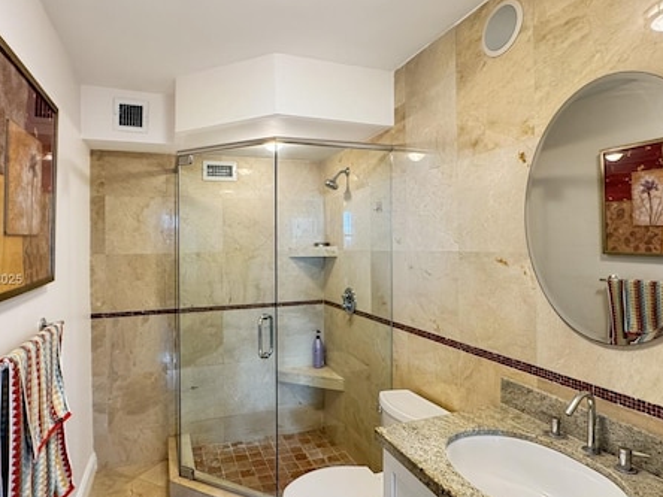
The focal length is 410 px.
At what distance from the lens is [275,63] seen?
2112mm

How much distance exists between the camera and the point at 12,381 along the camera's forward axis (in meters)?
1.06

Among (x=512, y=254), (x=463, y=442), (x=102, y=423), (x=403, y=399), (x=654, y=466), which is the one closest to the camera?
(x=654, y=466)

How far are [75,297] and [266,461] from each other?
1.52m

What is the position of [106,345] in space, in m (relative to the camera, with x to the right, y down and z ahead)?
(-1.55, 0.67, 2.73)

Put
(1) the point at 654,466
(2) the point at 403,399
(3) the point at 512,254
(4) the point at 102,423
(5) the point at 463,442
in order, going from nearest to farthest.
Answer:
(1) the point at 654,466
(5) the point at 463,442
(3) the point at 512,254
(2) the point at 403,399
(4) the point at 102,423

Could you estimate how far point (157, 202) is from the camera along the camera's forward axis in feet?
9.44

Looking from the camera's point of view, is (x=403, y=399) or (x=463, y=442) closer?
(x=463, y=442)

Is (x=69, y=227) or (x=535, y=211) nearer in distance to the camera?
(x=535, y=211)

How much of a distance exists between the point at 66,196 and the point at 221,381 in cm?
153

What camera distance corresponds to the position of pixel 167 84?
246cm

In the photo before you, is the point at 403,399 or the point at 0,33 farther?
the point at 403,399

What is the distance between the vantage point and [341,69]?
89.3 inches

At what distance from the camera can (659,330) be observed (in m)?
1.17

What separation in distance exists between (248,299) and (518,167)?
187cm

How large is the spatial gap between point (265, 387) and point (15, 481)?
5.91 ft

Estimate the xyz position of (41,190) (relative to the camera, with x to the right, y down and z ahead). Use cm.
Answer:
(-105, -21, 145)

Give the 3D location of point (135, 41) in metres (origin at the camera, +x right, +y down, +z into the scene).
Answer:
(-0.92, -0.96, 1.97)

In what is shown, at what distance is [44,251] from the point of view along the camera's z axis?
1522 millimetres

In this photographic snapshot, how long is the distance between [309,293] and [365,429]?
3.24 ft

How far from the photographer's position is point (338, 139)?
264 centimetres

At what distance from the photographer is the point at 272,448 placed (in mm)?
2622

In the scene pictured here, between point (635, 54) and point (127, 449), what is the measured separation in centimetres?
336
